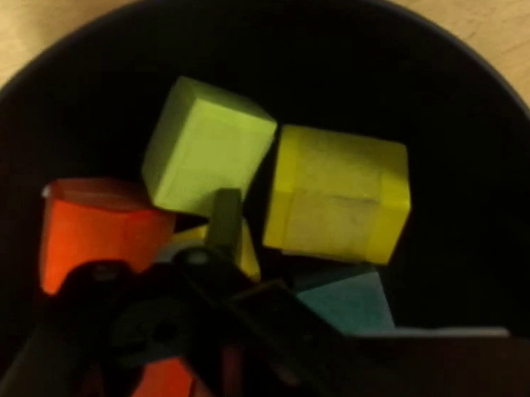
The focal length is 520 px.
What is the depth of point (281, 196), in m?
0.151
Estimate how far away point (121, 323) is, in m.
0.100
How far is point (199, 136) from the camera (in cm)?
14.2
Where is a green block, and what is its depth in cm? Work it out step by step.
Location: (210, 142)
Edges: (153, 133), (254, 173)
Apparent size = √((254 − 153)² + (173 − 133)²) = 109 px
True size ≈ 3.2 cm
Distance = focal length × true size ÷ apparent size = 520 × 3.2 ÷ 109 = 15.3 cm
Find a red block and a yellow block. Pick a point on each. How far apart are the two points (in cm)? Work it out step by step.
Red block: at (105, 224), depth ≈ 14.4 cm
Yellow block: at (337, 214), depth ≈ 15.3 cm
Gap across the image ≈ 6.5 cm
Depth gap = 15.3 − 14.4 = 0.9 cm
Straight-line distance = √(gap across the image² + depth gap²) = √(6.5² + 0.9²) = 6.6 cm
